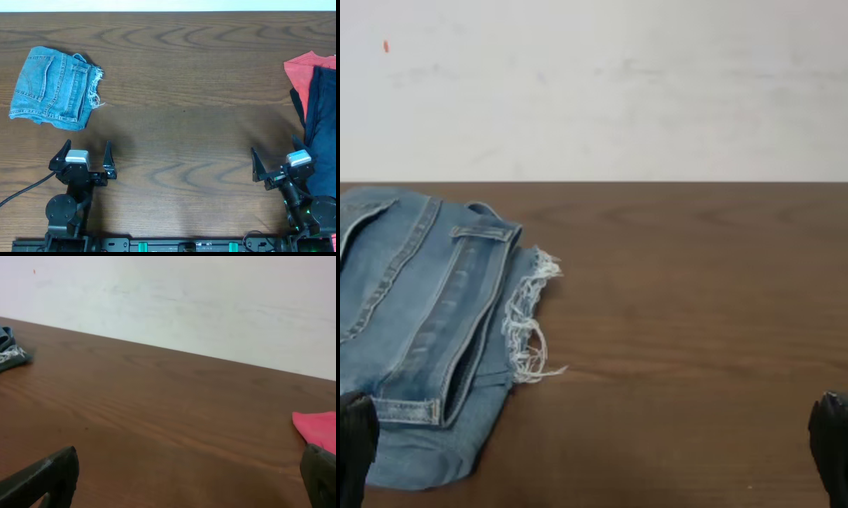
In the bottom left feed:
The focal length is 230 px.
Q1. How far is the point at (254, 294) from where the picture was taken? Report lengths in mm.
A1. ~500 millimeters

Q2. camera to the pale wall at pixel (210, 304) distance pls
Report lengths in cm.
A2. ~54.9 centimeters

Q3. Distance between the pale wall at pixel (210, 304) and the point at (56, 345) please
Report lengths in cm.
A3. ~42.2 centimeters

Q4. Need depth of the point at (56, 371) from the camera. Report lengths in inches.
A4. ~20.4 inches

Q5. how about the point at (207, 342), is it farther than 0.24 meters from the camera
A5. yes

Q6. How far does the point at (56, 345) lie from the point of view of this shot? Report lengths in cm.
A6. ~63.8 centimeters

